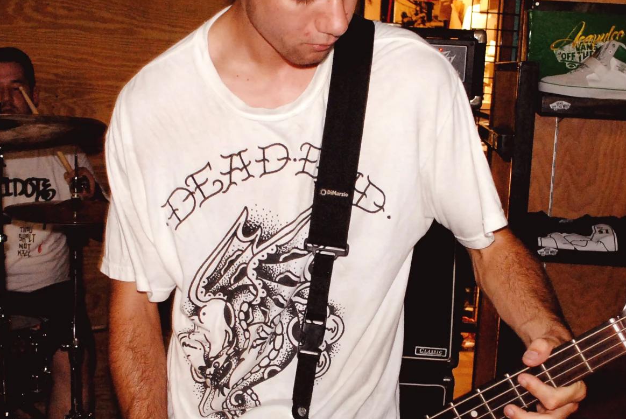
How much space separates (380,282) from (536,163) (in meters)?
1.72

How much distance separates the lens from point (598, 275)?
2.76 meters

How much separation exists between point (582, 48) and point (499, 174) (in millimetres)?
583

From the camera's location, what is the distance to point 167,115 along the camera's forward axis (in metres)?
1.41

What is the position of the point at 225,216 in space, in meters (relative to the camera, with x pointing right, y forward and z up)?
(-0.17, 1.39, -0.02)

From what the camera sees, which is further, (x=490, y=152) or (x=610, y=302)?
(x=490, y=152)

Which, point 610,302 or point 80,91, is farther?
point 80,91

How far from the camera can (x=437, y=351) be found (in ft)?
8.20

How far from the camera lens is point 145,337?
57.9 inches

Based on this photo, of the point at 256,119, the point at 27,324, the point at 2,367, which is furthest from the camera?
the point at 27,324

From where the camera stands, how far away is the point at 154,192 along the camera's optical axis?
1.42 meters

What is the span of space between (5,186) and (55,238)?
1.05ft

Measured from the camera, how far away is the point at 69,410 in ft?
11.0

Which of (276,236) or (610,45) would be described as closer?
(276,236)

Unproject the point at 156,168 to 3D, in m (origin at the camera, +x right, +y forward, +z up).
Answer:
(-0.30, 1.41, 0.08)

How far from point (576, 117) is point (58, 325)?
2330 millimetres

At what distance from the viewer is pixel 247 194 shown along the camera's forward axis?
1385 millimetres

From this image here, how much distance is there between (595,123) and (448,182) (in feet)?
5.67

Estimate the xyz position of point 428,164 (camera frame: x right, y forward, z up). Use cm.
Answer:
(22, 138, 8)

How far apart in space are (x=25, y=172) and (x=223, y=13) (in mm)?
2374

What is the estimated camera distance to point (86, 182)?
3.02 metres

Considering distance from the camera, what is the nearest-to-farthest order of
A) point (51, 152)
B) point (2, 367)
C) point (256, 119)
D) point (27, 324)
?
point (256, 119), point (2, 367), point (27, 324), point (51, 152)

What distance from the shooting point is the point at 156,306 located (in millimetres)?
1536
